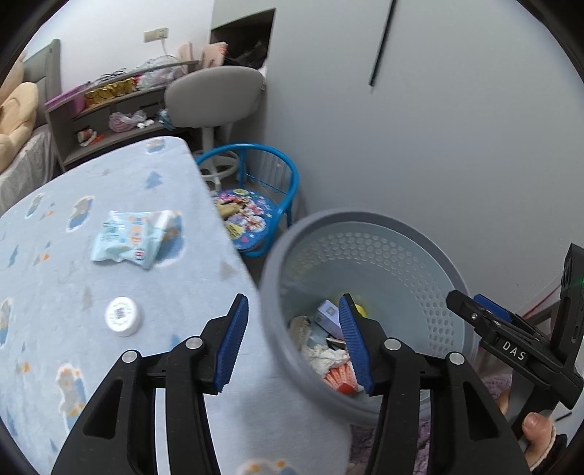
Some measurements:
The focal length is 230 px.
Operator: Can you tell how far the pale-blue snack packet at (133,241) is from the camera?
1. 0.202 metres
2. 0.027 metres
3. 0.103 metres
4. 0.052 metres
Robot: 1
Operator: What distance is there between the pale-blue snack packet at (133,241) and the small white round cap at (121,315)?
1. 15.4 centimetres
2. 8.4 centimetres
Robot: 2
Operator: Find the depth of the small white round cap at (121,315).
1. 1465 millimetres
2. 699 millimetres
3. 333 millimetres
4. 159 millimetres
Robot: 4
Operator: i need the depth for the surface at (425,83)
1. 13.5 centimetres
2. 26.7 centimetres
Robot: 2
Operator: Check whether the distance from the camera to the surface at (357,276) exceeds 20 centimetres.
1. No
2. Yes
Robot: 2
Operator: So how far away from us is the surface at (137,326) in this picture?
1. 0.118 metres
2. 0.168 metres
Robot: 2
